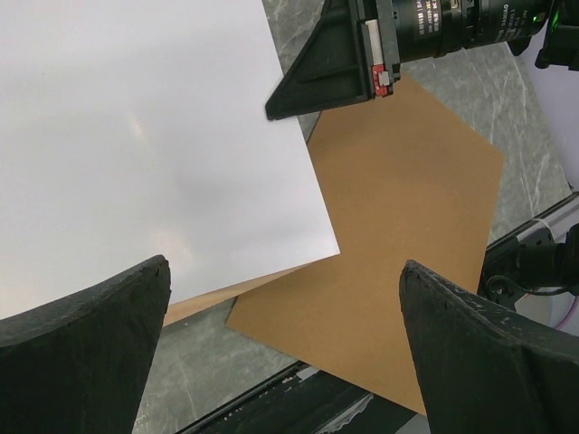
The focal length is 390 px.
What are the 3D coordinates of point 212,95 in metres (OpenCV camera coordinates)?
(-0.063, -0.099, 0.320)

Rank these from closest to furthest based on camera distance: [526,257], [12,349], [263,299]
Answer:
[12,349] < [263,299] < [526,257]

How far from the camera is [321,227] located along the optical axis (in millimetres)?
322

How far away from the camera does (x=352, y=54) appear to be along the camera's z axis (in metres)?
0.28

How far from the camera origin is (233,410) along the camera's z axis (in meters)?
0.36

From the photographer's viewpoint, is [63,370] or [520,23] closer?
[63,370]

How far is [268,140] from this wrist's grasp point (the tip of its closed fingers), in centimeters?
18.9

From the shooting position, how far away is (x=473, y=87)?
61.8 cm

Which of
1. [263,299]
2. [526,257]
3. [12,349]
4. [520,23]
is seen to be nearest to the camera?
[12,349]

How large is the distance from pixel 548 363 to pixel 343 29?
0.27 meters

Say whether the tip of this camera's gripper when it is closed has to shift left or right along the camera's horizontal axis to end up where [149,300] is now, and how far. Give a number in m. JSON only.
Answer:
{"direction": "left", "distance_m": 0.044}

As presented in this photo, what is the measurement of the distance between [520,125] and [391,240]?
38.8 centimetres

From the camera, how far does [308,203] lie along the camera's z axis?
321 mm

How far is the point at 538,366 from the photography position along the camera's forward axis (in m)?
0.06

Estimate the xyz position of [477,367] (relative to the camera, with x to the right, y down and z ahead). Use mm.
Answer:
(41, 33, 83)

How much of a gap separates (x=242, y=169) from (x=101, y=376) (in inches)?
9.36

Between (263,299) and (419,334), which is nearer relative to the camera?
(419,334)

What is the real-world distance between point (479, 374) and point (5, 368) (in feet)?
0.30

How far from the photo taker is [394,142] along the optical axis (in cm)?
50.9

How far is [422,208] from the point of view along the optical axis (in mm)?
508

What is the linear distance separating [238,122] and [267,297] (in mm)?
172

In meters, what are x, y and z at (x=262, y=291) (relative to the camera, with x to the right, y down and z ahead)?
(-0.026, 0.074, 0.387)

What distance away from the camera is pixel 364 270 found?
44.7 cm

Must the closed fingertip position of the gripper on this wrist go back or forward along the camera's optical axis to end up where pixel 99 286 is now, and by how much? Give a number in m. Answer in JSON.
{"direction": "back", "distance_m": 0.039}

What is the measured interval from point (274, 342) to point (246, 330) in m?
0.03

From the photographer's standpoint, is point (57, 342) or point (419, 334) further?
point (419, 334)

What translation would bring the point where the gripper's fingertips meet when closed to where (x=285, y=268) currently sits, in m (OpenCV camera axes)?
(-0.001, 0.025, 0.177)
